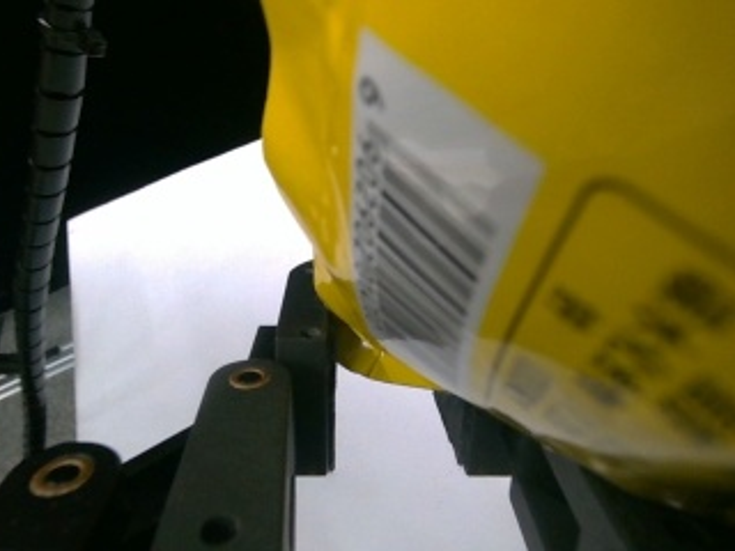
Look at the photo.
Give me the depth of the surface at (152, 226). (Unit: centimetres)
36.2

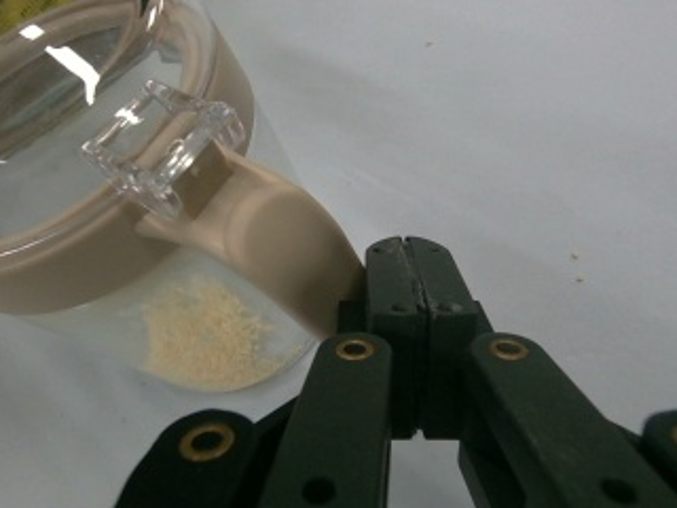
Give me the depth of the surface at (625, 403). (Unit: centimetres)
12.1

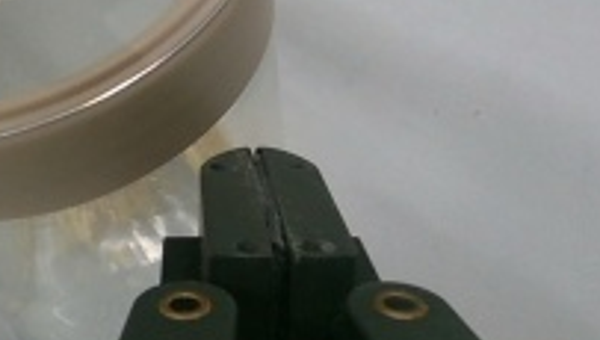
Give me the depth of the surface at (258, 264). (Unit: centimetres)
7.7

